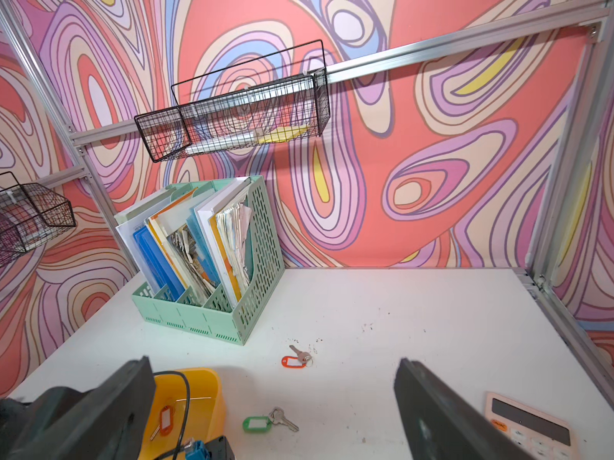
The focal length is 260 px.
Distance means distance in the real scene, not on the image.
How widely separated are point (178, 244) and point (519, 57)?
0.720m

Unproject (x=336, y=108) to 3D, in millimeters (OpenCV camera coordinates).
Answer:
(60, -248, 573)

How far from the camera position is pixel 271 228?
67.5 cm

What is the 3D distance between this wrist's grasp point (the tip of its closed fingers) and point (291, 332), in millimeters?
502

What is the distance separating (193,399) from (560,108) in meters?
0.829

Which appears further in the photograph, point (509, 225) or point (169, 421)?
point (509, 225)

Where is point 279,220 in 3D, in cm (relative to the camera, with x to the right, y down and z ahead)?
(-8.1, -2.5, 73.1)

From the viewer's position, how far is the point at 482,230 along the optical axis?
63.9 cm

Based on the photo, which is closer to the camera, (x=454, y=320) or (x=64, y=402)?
(x=64, y=402)

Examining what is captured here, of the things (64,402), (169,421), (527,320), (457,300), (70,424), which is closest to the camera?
(70,424)

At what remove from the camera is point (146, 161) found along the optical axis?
2.408ft

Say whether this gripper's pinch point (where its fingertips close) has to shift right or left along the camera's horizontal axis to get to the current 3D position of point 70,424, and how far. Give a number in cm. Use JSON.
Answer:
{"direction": "left", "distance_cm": 4.9}

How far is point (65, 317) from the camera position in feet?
2.223

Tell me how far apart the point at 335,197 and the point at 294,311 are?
11.16 inches

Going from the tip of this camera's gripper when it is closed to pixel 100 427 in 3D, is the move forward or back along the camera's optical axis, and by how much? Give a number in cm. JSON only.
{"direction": "back", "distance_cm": 3.2}

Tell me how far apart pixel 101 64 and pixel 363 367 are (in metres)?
0.920

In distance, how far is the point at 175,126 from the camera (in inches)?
24.21

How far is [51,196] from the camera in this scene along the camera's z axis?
63.9 cm

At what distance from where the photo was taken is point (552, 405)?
40.9 cm

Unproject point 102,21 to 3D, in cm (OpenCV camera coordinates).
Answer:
(-49.9, -47.6, 57.4)

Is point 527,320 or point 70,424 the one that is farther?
point 527,320

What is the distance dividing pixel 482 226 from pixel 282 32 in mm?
589

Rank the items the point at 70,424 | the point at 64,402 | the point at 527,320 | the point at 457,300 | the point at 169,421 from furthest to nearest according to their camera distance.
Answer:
the point at 457,300
the point at 527,320
the point at 169,421
the point at 64,402
the point at 70,424

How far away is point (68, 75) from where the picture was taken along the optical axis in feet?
2.133

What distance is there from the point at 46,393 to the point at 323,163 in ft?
1.910

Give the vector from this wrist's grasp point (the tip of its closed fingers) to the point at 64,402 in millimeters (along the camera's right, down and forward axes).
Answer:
(-146, 54, 55)

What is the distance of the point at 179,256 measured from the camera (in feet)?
1.821
